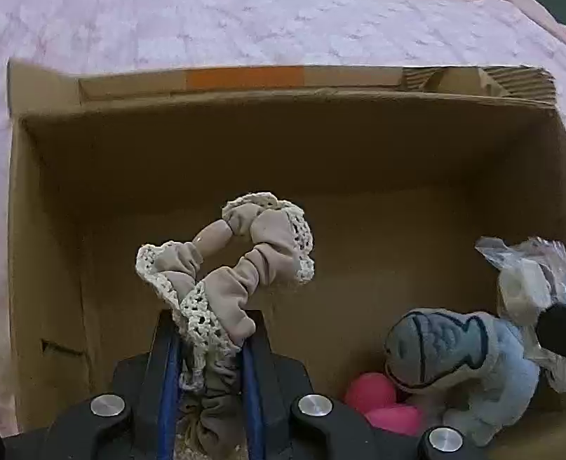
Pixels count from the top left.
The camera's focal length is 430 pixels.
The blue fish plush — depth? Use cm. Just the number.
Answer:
19.0
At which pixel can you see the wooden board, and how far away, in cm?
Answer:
not in the image
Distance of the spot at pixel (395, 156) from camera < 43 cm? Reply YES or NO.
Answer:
YES
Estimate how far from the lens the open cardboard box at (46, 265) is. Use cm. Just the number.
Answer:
15.9
